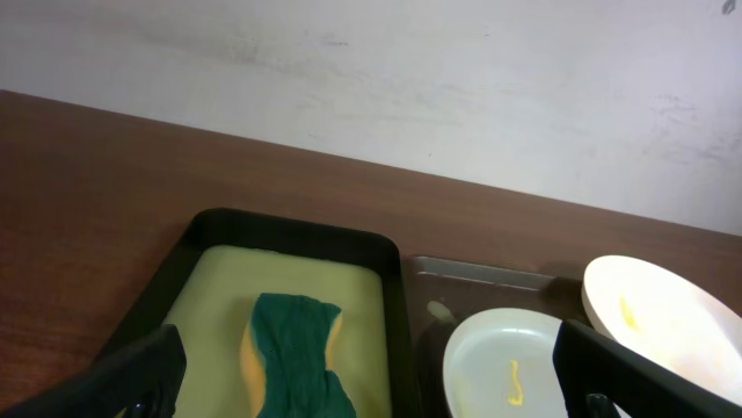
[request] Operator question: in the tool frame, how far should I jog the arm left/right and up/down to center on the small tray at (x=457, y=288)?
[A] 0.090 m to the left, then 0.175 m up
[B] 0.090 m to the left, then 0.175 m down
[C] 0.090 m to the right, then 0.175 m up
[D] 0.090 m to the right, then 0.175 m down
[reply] [D] 0.090 m to the right, then 0.175 m down
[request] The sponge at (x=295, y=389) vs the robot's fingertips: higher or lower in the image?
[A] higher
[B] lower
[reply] [B] lower
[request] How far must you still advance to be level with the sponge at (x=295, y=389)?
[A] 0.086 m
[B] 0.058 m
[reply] [A] 0.086 m
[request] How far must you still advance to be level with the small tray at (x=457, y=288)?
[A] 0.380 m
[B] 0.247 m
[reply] [B] 0.247 m
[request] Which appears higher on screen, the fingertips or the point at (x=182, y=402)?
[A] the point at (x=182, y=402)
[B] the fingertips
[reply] [B] the fingertips
